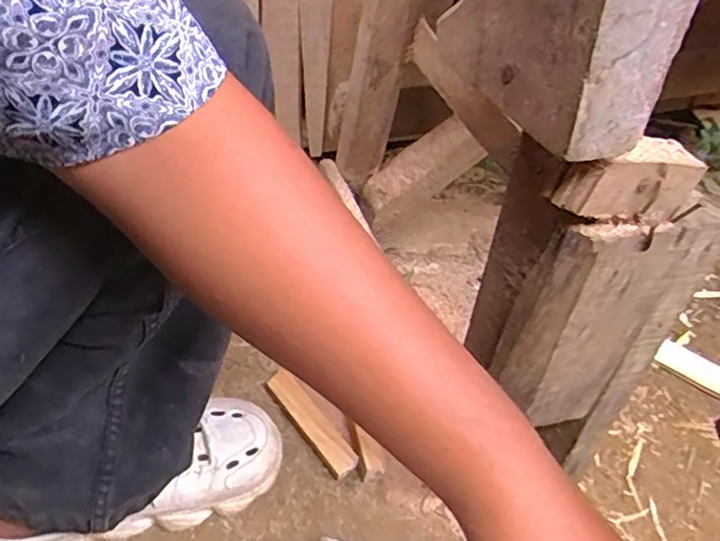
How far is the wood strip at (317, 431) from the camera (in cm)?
59.3
